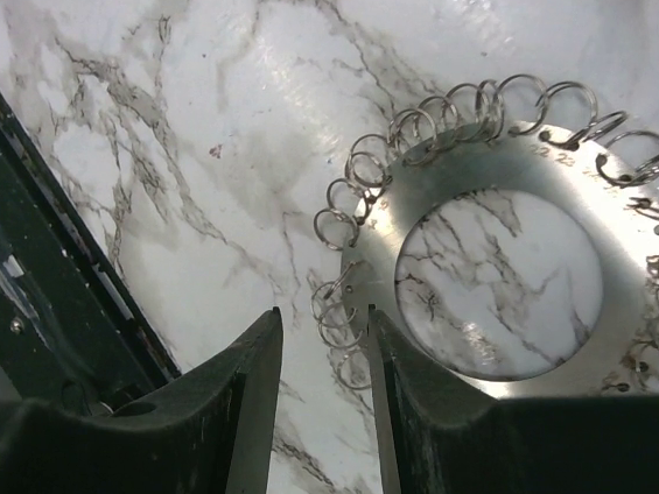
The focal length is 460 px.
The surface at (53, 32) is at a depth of 27.3 centimetres.
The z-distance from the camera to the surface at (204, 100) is 24.0 centimetres.
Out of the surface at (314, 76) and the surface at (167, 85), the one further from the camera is the surface at (167, 85).
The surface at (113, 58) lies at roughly 25.9 centimetres from the camera.
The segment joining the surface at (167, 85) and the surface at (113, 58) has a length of 4.0 centimetres.
